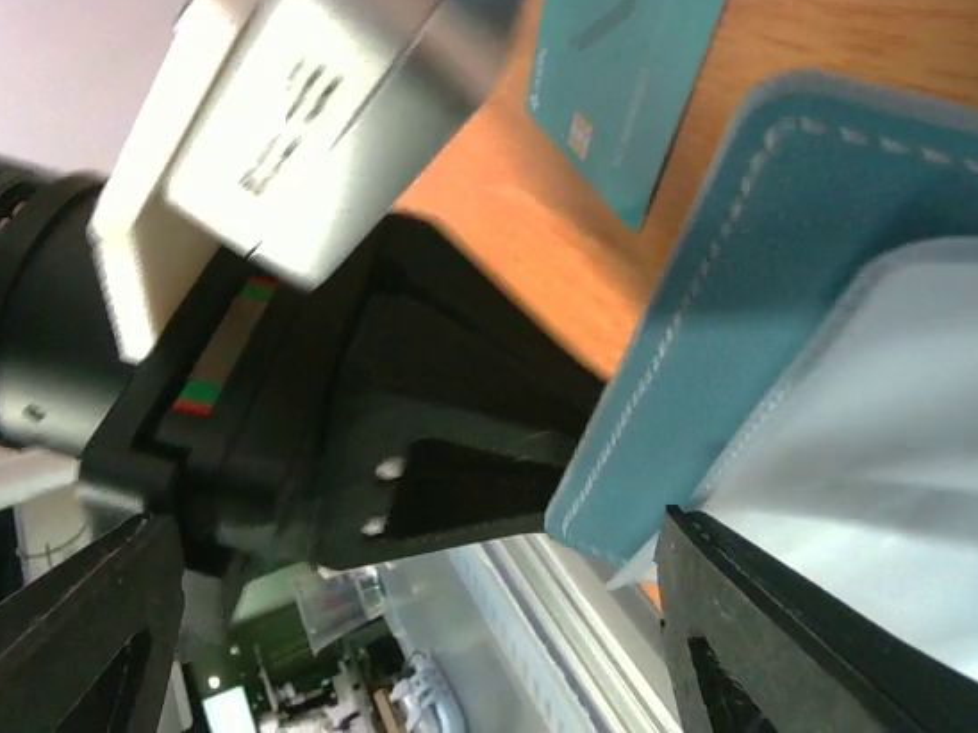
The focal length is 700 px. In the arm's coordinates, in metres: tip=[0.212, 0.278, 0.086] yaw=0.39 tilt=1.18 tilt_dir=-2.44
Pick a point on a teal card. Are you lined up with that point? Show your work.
Teal card: pixel (645, 38)
Going straight down, the gripper lands at: (857, 370)
Gap right in the image ≈ -0.069 m
Gap up in the image ≈ 0.032 m
Image right, in the arm's axes = (cos(yaw), sin(yaw)) = (cos(0.39), sin(0.39)) = (0.925, 0.380)
Image up, in the arm's axes = (-sin(yaw), cos(yaw)) = (-0.380, 0.925)
Move = gap right × image right + gap up × image up = -0.069 × (0.925, 0.380) + 0.032 × (-0.380, 0.925) = (-0.076, 0.003) m
Goal = tip + move = (0.212, 0.278) + (-0.076, 0.003) = (0.136, 0.281) m
Distance to move = √((-0.076)² + 0.003²) = 0.076 m
Lined up (within 0.02 m)? 0.076 ≥ 0.02, so no
